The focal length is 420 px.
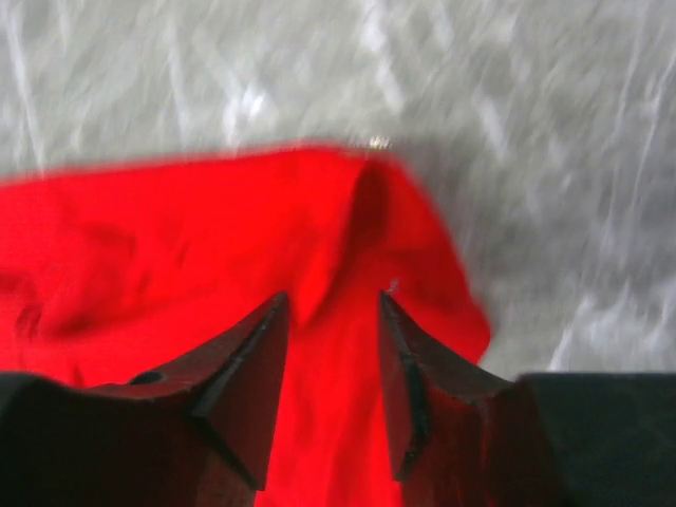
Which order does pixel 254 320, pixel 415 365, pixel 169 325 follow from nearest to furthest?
pixel 415 365 → pixel 254 320 → pixel 169 325

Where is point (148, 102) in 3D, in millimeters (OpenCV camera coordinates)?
(-96, -72, 201)

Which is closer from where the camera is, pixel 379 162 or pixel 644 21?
pixel 644 21

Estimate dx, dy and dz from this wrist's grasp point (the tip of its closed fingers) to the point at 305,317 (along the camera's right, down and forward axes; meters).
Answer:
(-0.013, 0.011, 0.039)

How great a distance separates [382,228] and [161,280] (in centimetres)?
12.7

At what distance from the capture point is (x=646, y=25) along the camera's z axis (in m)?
0.121

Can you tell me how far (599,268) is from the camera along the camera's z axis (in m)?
0.146

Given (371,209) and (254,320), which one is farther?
(371,209)

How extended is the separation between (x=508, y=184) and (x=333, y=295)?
0.274 ft

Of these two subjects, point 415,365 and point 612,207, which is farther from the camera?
point 612,207

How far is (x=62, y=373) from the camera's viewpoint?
295 millimetres

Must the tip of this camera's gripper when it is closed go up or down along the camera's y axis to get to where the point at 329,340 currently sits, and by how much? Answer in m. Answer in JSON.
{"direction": "down", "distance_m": 0.022}

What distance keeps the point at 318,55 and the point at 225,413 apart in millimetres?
137

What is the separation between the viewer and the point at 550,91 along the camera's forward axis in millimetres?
136

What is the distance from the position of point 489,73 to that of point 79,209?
8.73 inches

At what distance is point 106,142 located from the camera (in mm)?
219

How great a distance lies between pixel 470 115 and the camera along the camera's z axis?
0.483ft

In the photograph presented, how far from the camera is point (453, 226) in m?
0.161

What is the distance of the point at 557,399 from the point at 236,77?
0.181 m

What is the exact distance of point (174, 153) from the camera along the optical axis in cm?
20.3

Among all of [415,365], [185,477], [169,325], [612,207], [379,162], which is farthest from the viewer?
[169,325]

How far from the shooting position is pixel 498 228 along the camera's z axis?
15.5cm

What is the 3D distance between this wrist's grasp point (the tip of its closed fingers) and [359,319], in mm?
37

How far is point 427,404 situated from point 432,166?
11.4cm

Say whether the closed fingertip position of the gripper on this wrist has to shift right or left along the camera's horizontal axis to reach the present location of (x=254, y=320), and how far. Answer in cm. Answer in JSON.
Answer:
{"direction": "left", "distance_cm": 2.0}

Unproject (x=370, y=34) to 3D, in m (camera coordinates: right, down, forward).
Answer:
(0.009, -0.080, 0.152)

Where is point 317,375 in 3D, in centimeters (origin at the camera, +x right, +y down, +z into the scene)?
(-1.4, 6.0, 19.9)
